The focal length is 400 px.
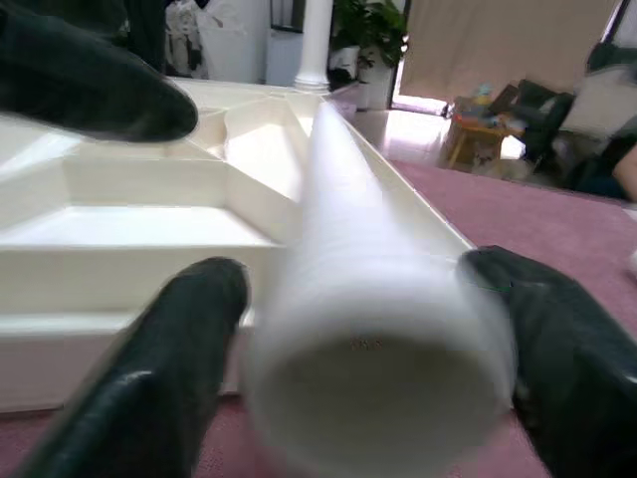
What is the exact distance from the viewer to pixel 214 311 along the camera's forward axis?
75mm

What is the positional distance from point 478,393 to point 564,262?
0.264 m

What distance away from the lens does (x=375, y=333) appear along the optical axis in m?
0.071

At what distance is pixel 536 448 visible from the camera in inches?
2.69

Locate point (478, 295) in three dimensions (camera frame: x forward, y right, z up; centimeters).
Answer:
(8.0, 3.3, -1.3)

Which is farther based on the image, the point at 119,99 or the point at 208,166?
the point at 208,166

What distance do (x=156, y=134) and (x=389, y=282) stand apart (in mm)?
95

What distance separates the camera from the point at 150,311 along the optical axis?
70 millimetres

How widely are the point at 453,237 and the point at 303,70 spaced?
45.6 centimetres

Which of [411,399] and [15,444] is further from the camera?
[15,444]

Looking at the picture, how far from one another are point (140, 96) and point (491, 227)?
0.963 ft

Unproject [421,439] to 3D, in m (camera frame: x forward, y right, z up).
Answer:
(0.079, 0.021, -0.042)

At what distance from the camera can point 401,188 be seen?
0.775 feet

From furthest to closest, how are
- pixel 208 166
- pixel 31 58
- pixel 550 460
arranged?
pixel 208 166 > pixel 31 58 > pixel 550 460

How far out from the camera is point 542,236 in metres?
0.324

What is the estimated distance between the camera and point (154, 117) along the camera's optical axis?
0.123 m

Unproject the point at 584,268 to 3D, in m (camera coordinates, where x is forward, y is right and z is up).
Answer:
(0.284, 0.194, -0.027)

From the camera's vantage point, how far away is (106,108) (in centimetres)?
11.2

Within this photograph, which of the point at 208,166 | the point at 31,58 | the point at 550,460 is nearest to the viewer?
the point at 550,460

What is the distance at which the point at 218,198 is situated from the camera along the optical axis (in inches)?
10.68

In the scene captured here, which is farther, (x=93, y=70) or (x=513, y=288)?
(x=93, y=70)

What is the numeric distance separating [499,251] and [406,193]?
14.7 cm

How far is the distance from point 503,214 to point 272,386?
33.2 centimetres
